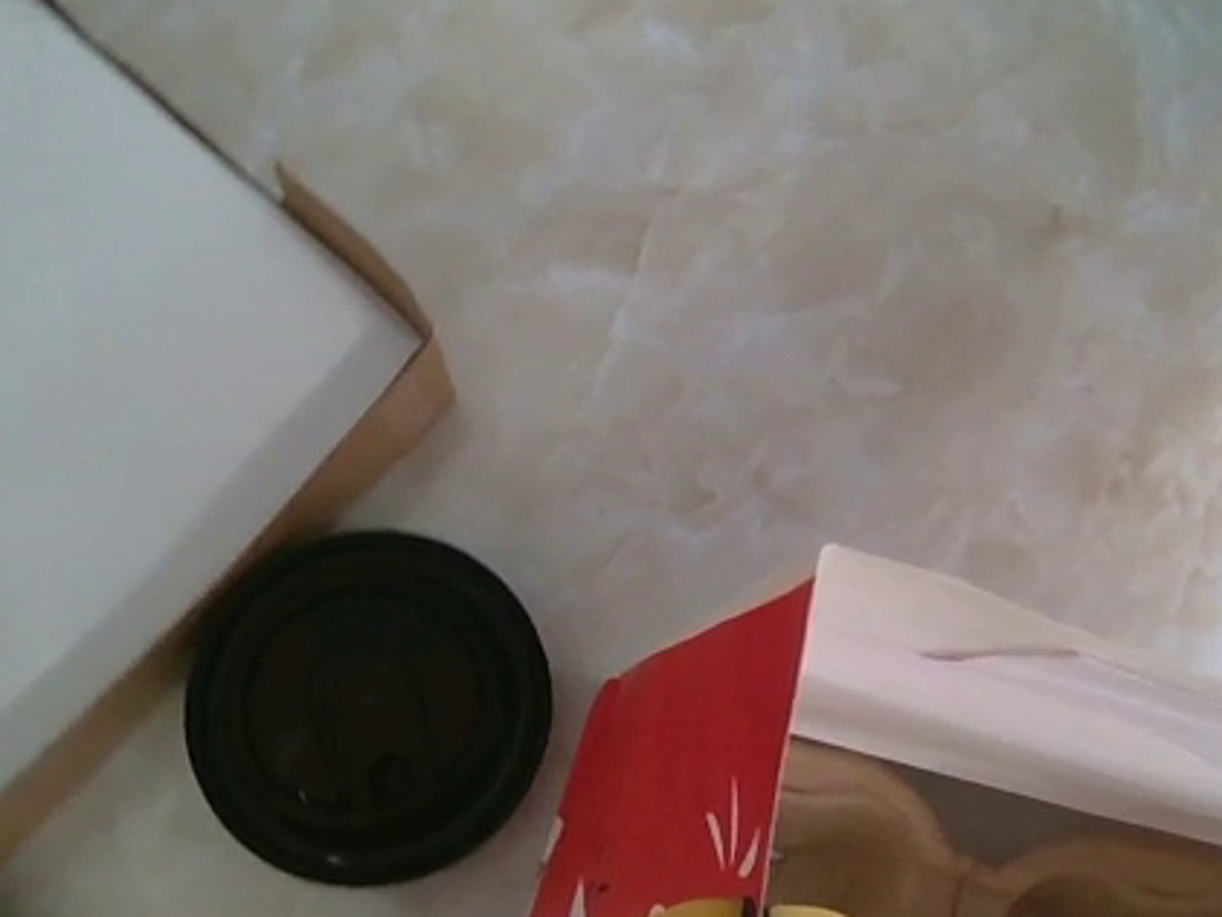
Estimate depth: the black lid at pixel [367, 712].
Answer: Roughly 30.2 centimetres
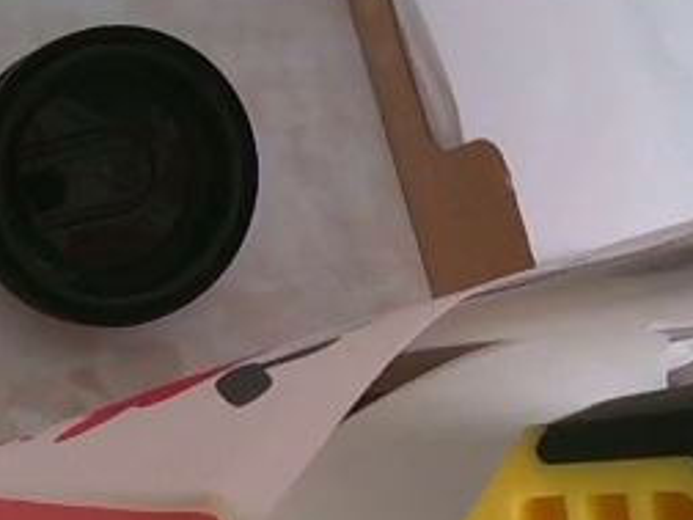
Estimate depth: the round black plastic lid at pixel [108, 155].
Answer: Roughly 33.9 centimetres
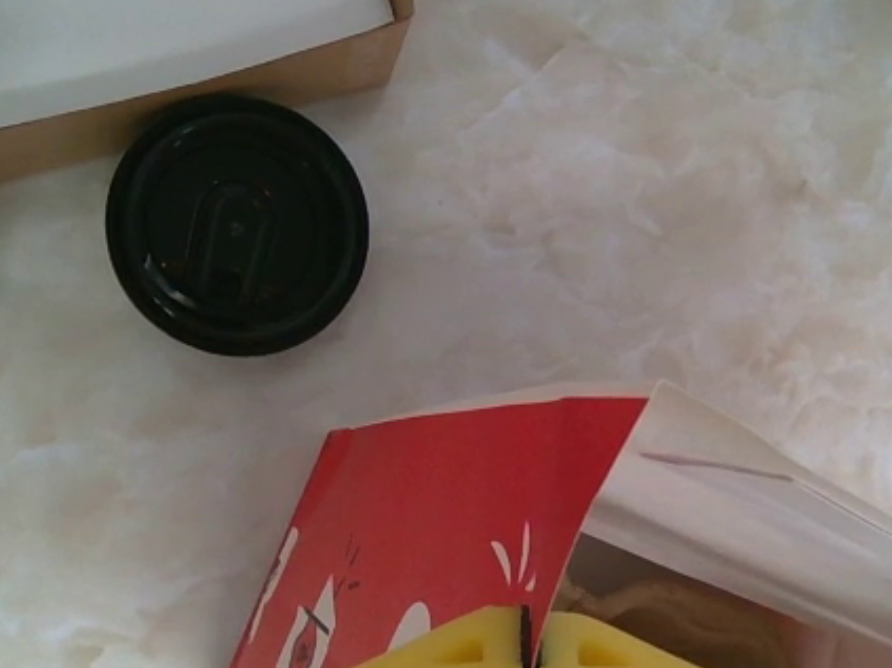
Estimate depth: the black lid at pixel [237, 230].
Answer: Roughly 30.2 centimetres
